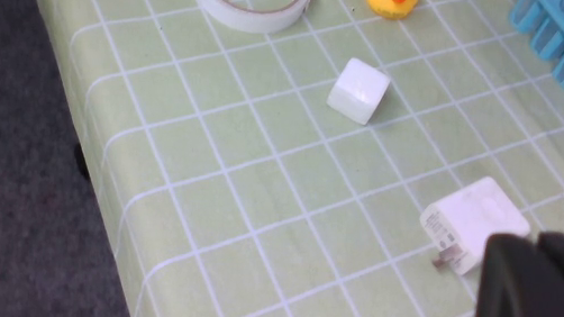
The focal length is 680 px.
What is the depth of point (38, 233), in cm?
121.4
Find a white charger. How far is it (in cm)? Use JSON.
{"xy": [475, 222], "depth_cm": 45.2}
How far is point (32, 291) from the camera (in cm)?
115.6
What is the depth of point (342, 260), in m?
0.45
